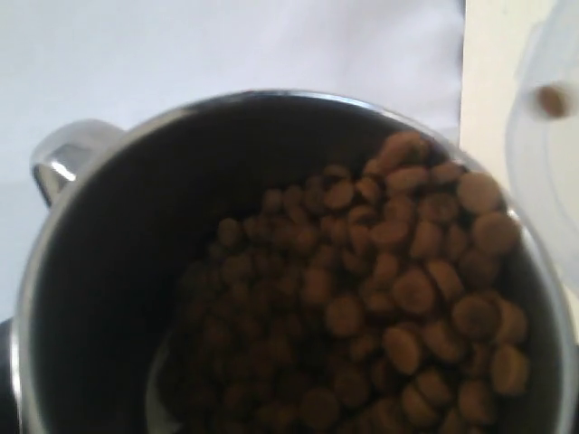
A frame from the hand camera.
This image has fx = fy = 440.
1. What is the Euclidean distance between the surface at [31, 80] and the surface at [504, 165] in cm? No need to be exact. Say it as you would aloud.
thirty-six centimetres
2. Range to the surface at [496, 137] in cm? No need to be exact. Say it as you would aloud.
thirty-seven centimetres
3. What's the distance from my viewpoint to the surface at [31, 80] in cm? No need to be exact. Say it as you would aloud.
twenty-nine centimetres
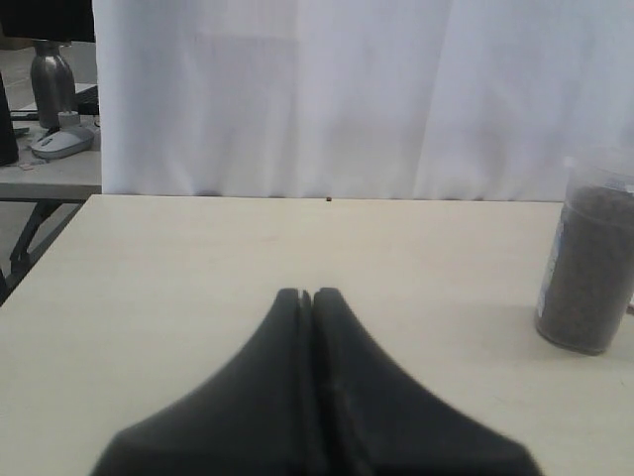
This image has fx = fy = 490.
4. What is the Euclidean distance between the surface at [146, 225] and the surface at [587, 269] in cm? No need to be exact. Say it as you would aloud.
forty-seven centimetres
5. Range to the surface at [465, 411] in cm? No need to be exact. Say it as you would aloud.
thirty-six centimetres
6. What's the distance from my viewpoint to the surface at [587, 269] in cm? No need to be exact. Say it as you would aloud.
thirty-nine centimetres
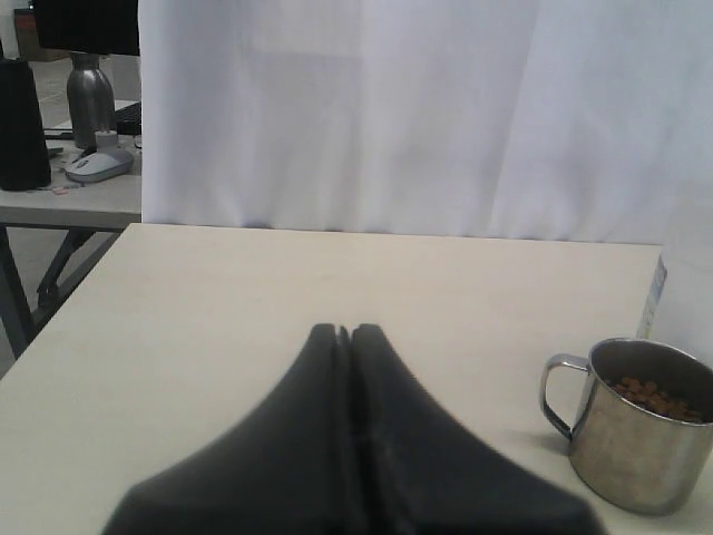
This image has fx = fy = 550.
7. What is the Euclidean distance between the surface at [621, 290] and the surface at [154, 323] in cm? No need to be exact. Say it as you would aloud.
forty-eight centimetres
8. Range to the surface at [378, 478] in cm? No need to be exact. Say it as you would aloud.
six centimetres
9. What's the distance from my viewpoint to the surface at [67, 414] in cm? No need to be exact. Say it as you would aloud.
thirty-nine centimetres
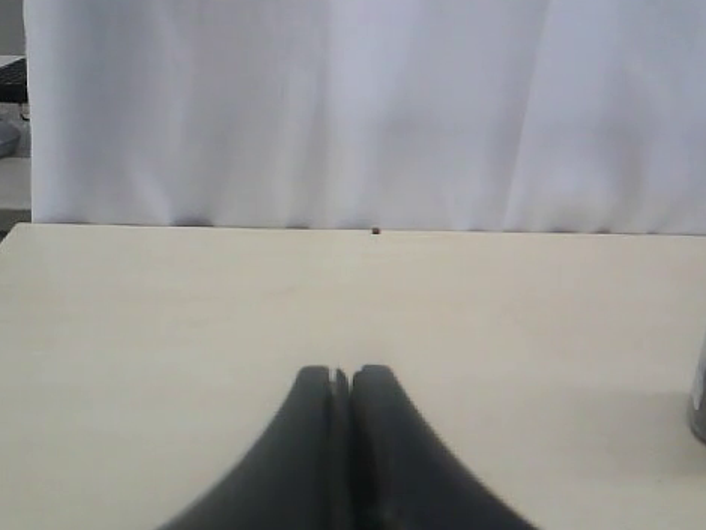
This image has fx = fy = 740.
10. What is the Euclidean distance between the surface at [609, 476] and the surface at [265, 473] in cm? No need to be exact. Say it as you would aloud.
thirty-eight centimetres
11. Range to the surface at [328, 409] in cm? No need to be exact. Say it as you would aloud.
ten centimetres
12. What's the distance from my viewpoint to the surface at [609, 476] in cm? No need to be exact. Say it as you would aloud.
forty-one centimetres
